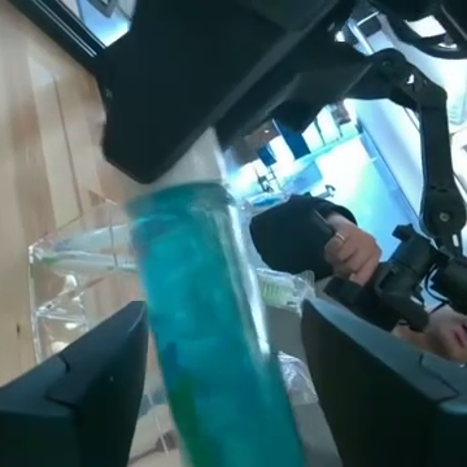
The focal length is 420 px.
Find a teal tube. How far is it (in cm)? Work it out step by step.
Pixel: (219, 363)
Endpoints: (157, 347), (264, 319)
Apparent span = √((264 − 157)² + (347 − 319)²) = 111 px
True span ≈ 2.1 cm
Distance from the camera = focal length × true span ÷ apparent span = 420 × 2.1 ÷ 111 = 7.9 cm
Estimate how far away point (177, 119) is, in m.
0.08
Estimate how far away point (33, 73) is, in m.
0.45
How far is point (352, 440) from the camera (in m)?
0.08
